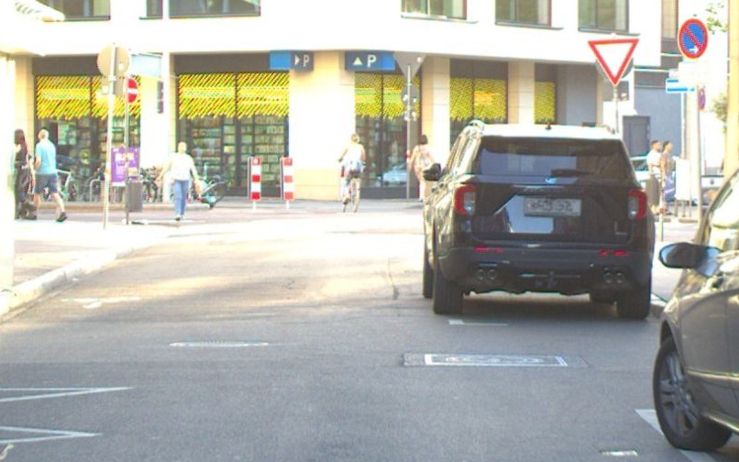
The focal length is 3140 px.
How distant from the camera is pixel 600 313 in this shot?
93.5 ft

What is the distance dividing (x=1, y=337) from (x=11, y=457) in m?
9.92

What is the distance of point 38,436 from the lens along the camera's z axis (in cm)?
1673

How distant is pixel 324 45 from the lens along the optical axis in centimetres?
7965

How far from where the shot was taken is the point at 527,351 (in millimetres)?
23324

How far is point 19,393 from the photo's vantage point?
1942 cm

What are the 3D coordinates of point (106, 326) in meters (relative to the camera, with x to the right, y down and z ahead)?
(-2.24, 0.81, 26.75)

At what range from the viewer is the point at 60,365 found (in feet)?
72.3

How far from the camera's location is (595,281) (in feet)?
91.5

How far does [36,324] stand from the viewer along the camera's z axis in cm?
2685

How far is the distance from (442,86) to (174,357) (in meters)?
57.3

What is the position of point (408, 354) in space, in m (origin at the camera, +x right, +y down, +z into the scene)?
(0.28, 0.89, 22.84)

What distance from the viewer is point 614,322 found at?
88.8ft

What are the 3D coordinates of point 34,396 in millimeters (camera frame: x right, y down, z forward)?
(-2071, 1014, 19411)
